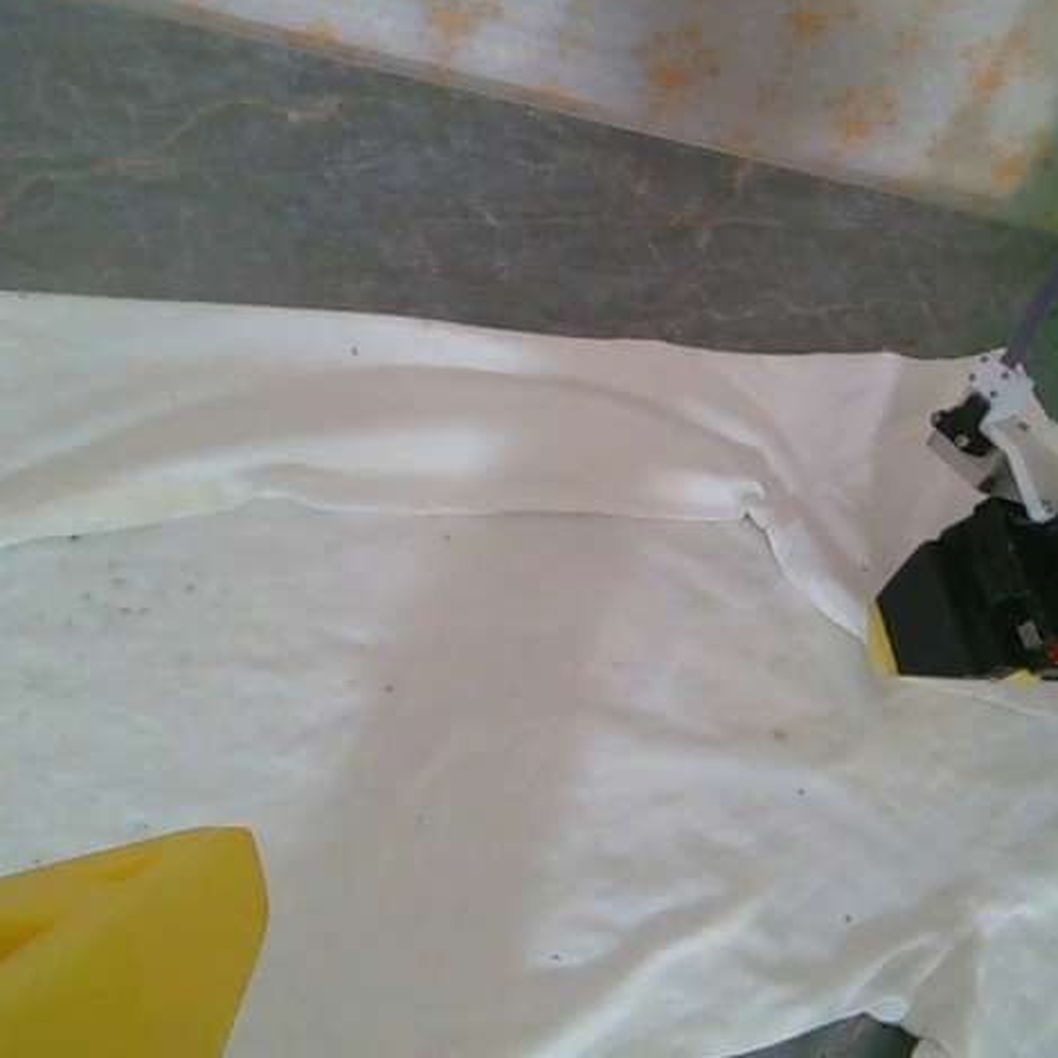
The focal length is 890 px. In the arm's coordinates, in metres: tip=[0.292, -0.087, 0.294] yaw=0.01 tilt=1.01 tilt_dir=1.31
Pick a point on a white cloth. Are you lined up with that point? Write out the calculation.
White cloth: at (572, 782)
Where the gripper would land, going straight down: (372, 958)
Gap right in the image ≈ 0.073 m
Gap up in the image ≈ 0.069 m
Image right, in the arm's axes = (cos(yaw), sin(yaw)) = (cos(0.01), sin(0.01)) = (1.000, 0.010)
Image up, in the arm's axes = (-sin(yaw), cos(yaw)) = (-0.010, 1.000)
Move = gap right × image right + gap up × image up = 0.073 × (1.000, 0.010) + 0.069 × (-0.010, 1.000) = (0.072, 0.070) m
Goal = tip + move = (0.292, -0.087) + (0.072, 0.070) = (0.364, -0.017) m
Distance to move = √(0.072² + 0.070²) = 0.100 m
Lined up (within 0.02 m)? 0.100 ≥ 0.02, so no
